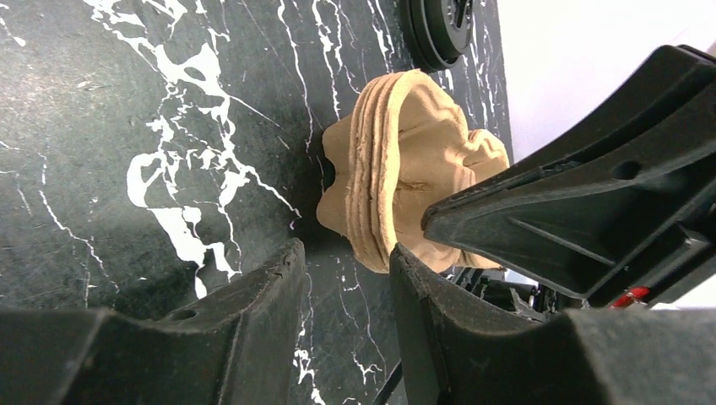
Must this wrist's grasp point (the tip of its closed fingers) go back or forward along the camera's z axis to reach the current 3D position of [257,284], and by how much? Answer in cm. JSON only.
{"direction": "back", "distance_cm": 5.3}

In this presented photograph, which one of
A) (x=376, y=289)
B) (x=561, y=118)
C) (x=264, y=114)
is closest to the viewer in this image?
(x=264, y=114)

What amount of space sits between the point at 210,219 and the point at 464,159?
0.15 meters

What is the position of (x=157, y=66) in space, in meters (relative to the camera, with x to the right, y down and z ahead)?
(-0.075, -0.054, 0.141)

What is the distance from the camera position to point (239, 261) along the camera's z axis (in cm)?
17.2

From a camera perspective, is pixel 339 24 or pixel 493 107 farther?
pixel 493 107

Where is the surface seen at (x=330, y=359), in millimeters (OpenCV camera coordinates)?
(-13, 95, 227)

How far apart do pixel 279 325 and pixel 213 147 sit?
0.307 feet

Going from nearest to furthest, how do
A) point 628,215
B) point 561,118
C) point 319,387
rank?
point 628,215
point 319,387
point 561,118

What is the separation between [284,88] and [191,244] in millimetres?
94

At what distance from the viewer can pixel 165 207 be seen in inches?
5.68

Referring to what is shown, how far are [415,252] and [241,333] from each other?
0.14 meters

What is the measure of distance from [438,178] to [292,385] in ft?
0.47

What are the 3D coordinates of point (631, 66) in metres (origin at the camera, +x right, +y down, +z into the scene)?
(0.377, -0.189, 0.486)

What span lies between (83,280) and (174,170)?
5.1 cm

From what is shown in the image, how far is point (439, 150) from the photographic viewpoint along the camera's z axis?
0.22 m

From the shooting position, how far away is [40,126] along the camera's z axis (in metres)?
0.11

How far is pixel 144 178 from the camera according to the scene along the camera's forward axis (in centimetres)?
13.8

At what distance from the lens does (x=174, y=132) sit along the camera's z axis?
0.480 ft

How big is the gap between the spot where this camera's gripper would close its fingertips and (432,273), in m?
0.05

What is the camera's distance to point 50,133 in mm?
115

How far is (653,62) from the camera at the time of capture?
14.4 cm

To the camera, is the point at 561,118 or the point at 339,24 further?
the point at 561,118

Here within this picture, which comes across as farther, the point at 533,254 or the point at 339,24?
the point at 339,24

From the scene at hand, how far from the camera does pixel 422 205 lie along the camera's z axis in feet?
0.68

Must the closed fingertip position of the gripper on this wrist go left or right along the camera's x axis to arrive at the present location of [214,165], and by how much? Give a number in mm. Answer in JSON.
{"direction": "left", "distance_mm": 58}

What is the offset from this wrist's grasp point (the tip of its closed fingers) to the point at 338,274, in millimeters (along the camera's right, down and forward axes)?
(-6, 26, 82)
